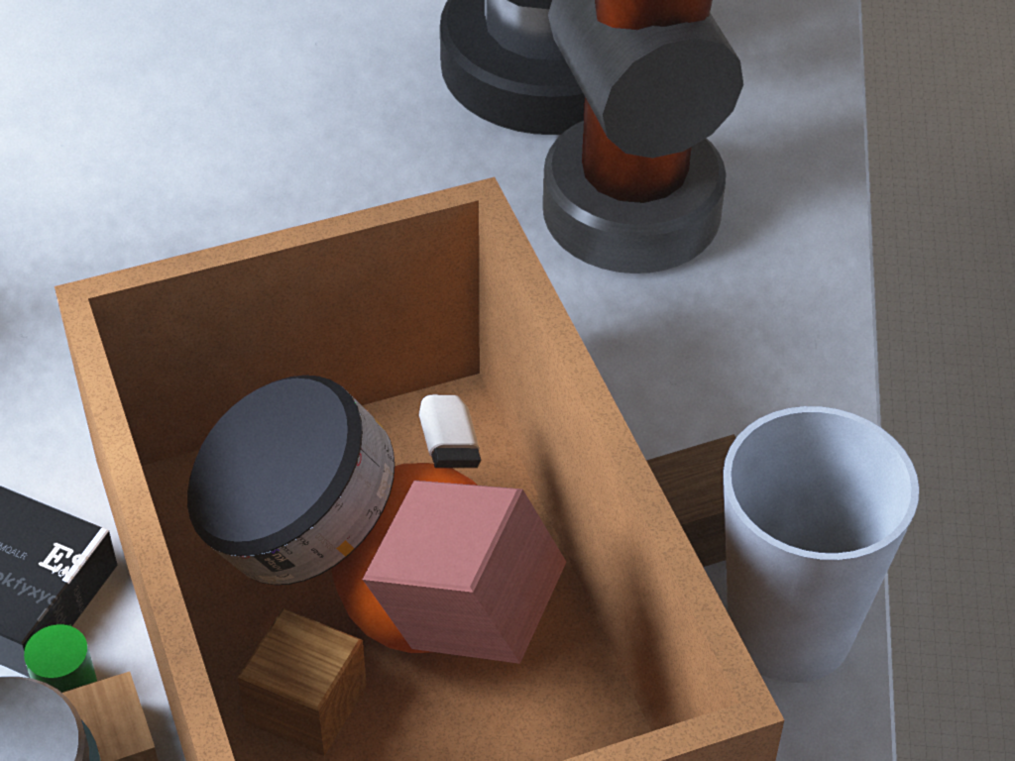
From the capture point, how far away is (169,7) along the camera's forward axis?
3.777ft

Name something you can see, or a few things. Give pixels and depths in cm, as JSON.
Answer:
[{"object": "can", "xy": [290, 480], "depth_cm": 79.2}, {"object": "plug", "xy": [449, 432], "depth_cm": 83.4}]

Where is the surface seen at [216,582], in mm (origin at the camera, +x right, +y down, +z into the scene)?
(-130, 90, 879)

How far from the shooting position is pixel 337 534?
78.9 centimetres

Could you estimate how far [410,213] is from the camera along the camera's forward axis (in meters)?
0.868

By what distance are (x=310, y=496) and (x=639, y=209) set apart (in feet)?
0.946

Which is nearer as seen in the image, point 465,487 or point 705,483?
point 465,487

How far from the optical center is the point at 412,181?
41.55 inches

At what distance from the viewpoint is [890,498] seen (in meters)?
0.810

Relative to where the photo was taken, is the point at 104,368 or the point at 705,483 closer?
the point at 104,368

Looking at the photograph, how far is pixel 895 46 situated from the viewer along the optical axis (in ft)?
6.929

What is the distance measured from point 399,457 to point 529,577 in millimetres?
187

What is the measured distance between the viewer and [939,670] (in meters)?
1.594

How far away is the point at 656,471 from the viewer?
877 millimetres

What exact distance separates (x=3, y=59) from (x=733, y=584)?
1.813 ft

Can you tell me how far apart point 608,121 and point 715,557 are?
0.694 ft

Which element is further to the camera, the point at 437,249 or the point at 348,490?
the point at 437,249

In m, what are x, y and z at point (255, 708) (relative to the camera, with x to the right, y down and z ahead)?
(-0.105, 0.137, 0.817)
